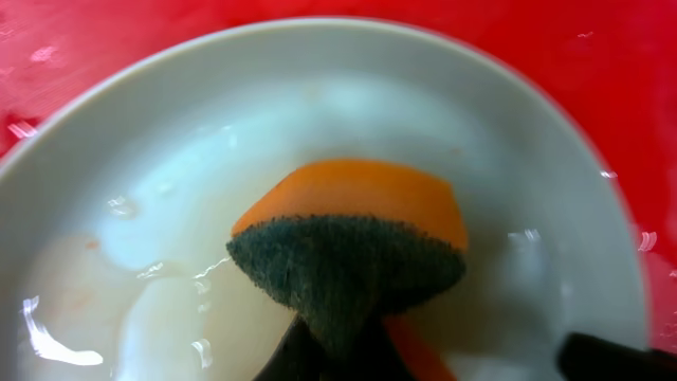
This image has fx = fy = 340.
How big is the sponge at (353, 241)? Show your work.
Actual span: about 4.4 cm
Edge pixels: (303, 166), (401, 311)
Span in the image = sqrt((401 - 303)^2 + (311 - 166)^2) = 175 px
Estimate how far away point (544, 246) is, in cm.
11.5
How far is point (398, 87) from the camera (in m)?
0.095
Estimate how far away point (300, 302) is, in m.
0.073
